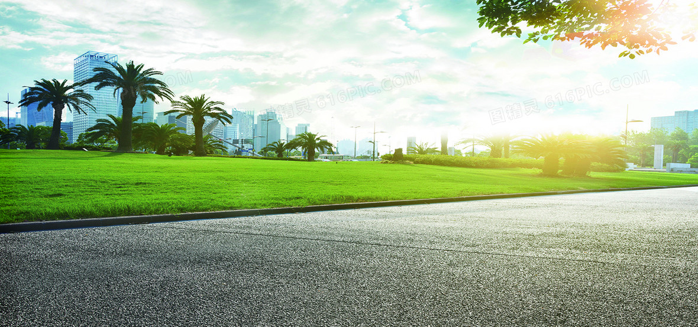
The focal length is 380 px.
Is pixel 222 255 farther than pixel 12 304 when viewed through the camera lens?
Yes

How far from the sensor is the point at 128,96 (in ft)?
117

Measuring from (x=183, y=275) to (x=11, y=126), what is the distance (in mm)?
83240

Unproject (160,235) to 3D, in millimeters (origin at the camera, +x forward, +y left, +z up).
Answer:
(6102, 3014, -1151)

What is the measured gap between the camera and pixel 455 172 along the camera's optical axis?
25359 millimetres

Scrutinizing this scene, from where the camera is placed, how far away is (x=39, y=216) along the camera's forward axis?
22.6 ft

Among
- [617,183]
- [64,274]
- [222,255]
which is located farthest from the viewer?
[617,183]

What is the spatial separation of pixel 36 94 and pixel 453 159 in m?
39.7

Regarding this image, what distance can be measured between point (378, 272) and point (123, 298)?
99.0 inches

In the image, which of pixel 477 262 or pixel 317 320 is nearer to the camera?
pixel 317 320

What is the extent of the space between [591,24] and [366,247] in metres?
6.93

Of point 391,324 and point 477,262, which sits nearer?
point 391,324

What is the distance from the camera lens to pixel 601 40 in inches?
312

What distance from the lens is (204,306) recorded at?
334cm

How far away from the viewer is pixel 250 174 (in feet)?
57.7

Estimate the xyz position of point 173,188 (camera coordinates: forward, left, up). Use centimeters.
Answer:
(1163, 533, -77)

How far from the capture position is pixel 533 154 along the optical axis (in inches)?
993

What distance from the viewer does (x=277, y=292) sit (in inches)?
143

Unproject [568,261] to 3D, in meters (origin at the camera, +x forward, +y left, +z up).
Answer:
(4.86, -2.79, -1.25)

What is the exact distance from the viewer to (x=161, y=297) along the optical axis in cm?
353

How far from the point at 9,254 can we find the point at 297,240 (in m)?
3.69

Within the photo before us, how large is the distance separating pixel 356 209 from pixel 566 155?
20.9 meters

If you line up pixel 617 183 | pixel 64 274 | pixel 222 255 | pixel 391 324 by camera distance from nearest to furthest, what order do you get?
pixel 391 324 → pixel 64 274 → pixel 222 255 → pixel 617 183
